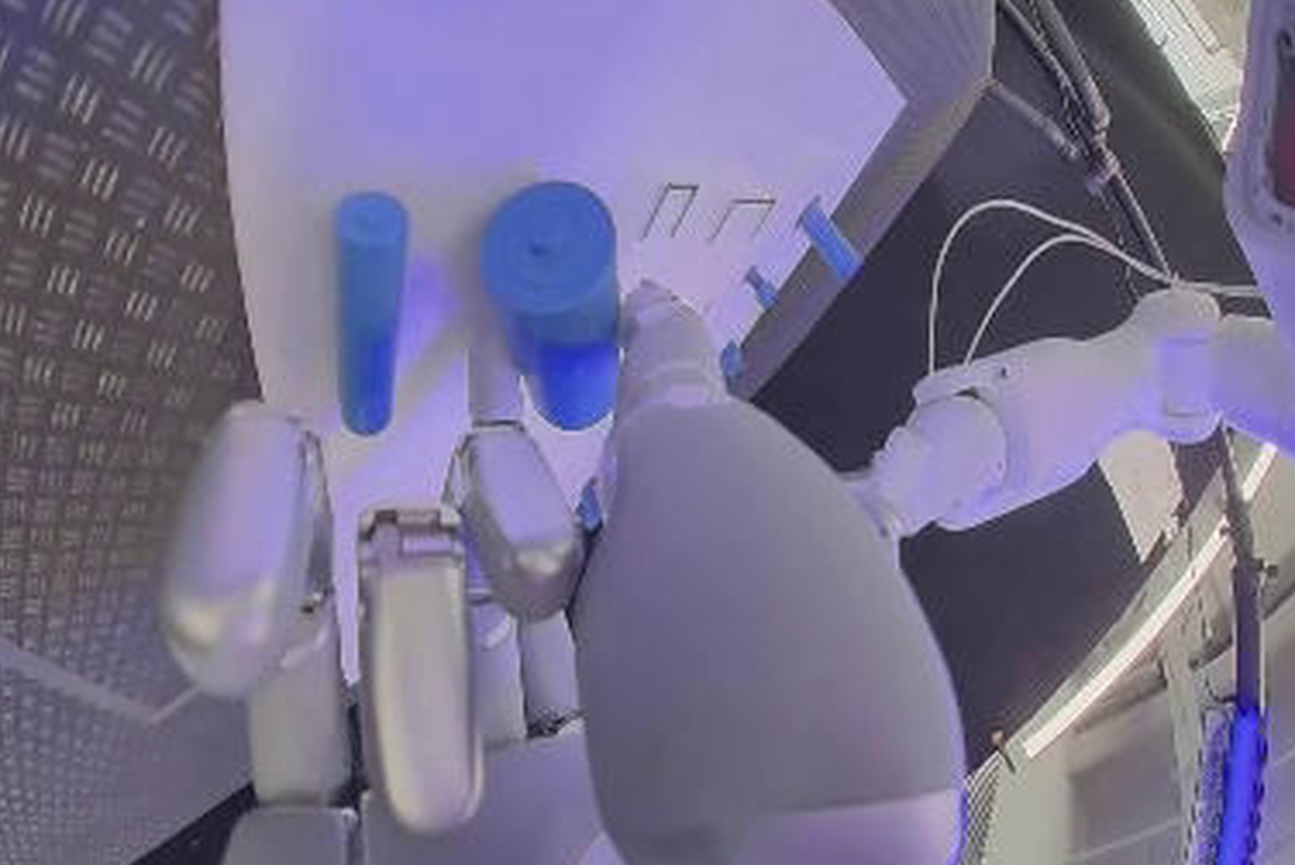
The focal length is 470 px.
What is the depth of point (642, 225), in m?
0.15
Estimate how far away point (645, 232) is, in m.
0.15
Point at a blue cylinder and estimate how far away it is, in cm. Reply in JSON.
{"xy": [373, 232], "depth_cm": 7.6}
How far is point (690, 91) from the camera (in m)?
0.12
